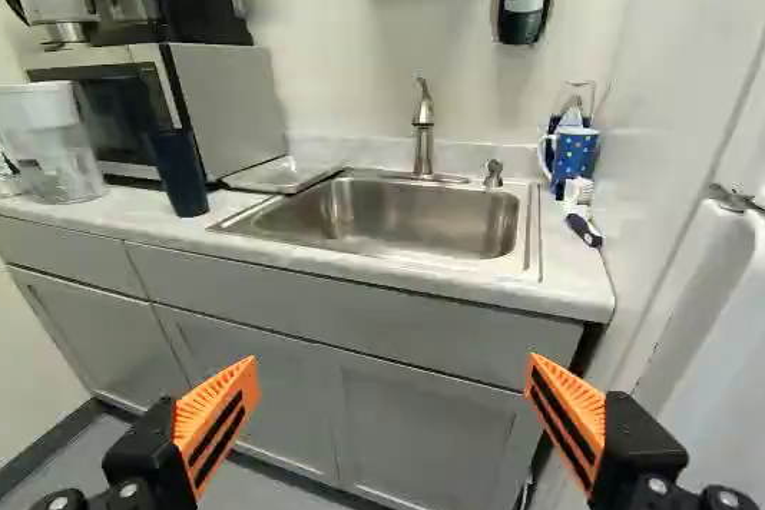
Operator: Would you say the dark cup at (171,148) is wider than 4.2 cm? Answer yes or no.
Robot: Yes.
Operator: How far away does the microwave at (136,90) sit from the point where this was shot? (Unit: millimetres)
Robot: 748 mm.
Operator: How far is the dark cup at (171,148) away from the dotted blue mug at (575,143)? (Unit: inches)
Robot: 32.9 in.
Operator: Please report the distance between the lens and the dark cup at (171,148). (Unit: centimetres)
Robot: 65.7 cm.
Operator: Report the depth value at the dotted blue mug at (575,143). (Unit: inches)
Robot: 29.2 in.
